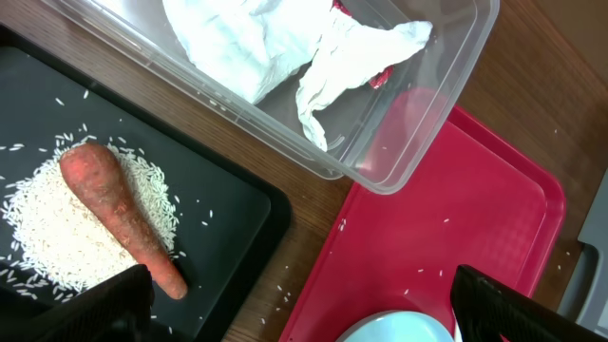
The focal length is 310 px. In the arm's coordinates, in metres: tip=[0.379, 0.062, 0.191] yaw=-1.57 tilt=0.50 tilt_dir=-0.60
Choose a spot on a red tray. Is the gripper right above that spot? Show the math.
Red tray: at (473, 214)
Where the gripper would land: (239, 197)
Offset right in the picture ≈ 0.278 m
Offset up in the picture ≈ -0.027 m
Picture right, in the arm's axes = (cos(yaw), sin(yaw)) = (cos(-1.57), sin(-1.57)) = (0.001, -1.000)
Picture up, in the arm's axes = (-sin(yaw), cos(yaw)) = (1.000, 0.001)
Move = offset right · picture right + offset up · picture up = 0.278 · (0.001, -1.000) + (-0.027) · (1.000, 0.001) = (-0.027, -0.278) m
Goal = tip + move = (0.379, 0.062) + (-0.027, -0.278) = (0.352, -0.216) m
Distance to move = √((-0.027)² + (-0.278)²) = 0.279 m
Lined up (within 0.02 m)? 0.279 ≥ 0.02, so no
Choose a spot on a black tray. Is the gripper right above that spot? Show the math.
Black tray: at (229, 247)
Where the gripper would land: (239, 197)
Offset right in the picture ≈ -0.009 m
Offset up in the picture ≈ -0.047 m
Picture right, in the arm's axes = (cos(yaw), sin(yaw)) = (cos(-1.57), sin(-1.57)) = (0.001, -1.000)
Picture up, in the arm's axes = (-sin(yaw), cos(yaw)) = (1.000, 0.001)
Move = offset right · picture right + offset up · picture up = -0.009 · (0.001, -1.000) + (-0.047) · (1.000, 0.001) = (-0.047, 0.009) m
Goal = tip + move = (0.379, 0.062) + (-0.047, 0.009) = (0.332, 0.071) m
Distance to move = √((-0.047)² + 0.009²) = 0.048 m
Lined up (within 0.02 m)? 0.048 ≥ 0.02, so no
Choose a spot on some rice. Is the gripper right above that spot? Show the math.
Rice: at (74, 253)
Where the gripper would land: (239, 197)
Offset right in the picture ≈ -0.132 m
Offset up in the picture ≈ -0.042 m
Picture right, in the arm's axes = (cos(yaw), sin(yaw)) = (cos(-1.57), sin(-1.57)) = (0.001, -1.000)
Picture up, in the arm's axes = (-sin(yaw), cos(yaw)) = (1.000, 0.001)
Move = offset right · picture right + offset up · picture up = -0.132 · (0.001, -1.000) + (-0.042) · (1.000, 0.001) = (-0.042, 0.132) m
Goal = tip + move = (0.379, 0.062) + (-0.042, 0.132) = (0.337, 0.194) m
Distance to move = √((-0.042)² + 0.132²) = 0.139 m
Lined up (within 0.02 m)? 0.139 ≥ 0.02, so no
